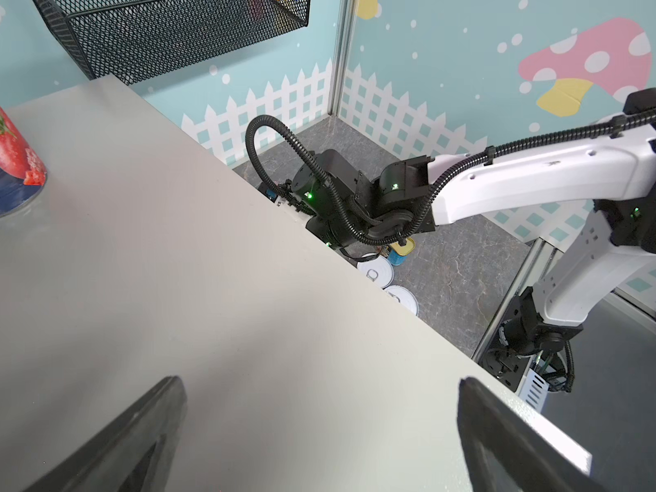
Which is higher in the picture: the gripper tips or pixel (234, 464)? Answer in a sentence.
In the picture, the gripper tips appear higher than pixel (234, 464).
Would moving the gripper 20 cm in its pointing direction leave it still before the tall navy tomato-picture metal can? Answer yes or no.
No.
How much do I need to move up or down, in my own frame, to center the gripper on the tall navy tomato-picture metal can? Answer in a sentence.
It's 3.8 cm up.
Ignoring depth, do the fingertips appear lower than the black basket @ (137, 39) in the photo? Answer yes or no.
Yes.
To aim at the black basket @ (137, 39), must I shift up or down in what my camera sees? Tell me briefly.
Should be up.
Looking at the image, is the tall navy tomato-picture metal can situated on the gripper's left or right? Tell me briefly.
Easy: left.
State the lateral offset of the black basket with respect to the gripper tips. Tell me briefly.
Maybe 21.7 cm to the left.
